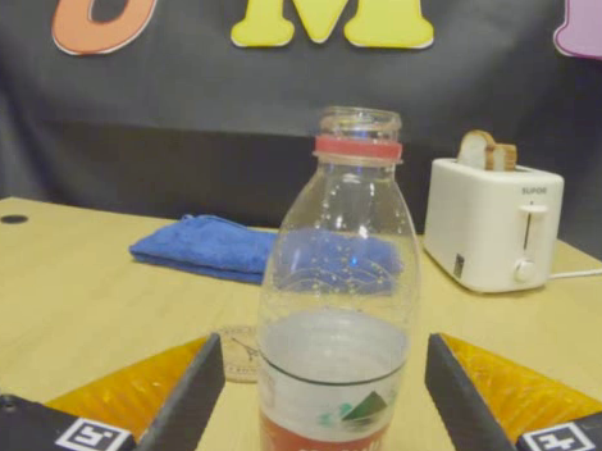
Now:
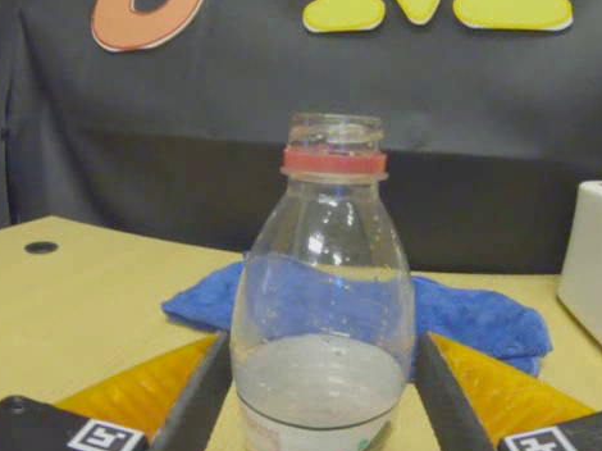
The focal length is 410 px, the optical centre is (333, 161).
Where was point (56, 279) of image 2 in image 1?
[27, 246]
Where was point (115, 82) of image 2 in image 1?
[73, 80]
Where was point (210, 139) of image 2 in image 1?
[154, 128]
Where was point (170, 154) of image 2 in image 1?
[120, 141]
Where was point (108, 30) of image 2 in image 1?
[67, 35]
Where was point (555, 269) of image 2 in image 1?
[421, 223]
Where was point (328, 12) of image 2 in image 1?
[250, 31]
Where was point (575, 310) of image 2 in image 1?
[430, 250]
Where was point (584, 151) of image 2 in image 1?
[441, 138]
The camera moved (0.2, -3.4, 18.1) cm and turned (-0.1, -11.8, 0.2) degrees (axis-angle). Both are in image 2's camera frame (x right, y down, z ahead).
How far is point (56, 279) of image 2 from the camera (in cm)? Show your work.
Match in image 1: (27, 246)
Lens distortion: too large to triangulate
Depth by eye ≈ 42.9 cm
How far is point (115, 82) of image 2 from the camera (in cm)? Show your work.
Match in image 1: (73, 80)
Lens distortion: too large to triangulate
Depth by eye ≈ 68.8 cm
